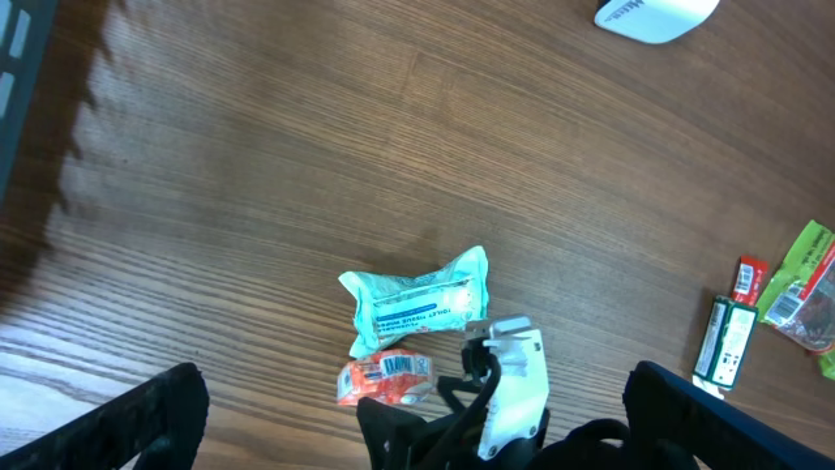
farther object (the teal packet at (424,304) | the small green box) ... The small green box
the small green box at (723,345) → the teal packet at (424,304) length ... 36.1 centimeters
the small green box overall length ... 9.3 centimeters
